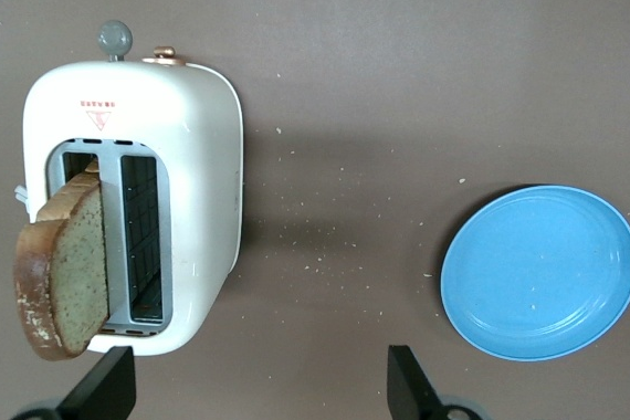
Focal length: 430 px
Input: To put the white toaster at (187, 200) at the image centre by turning the camera, should the camera turn left or right?
Output: left
Input: To close the horizontal gap between the white toaster at (187, 200) and the gripper by moving only the white toaster at (187, 200), should it be shifted right or left?
Output: right
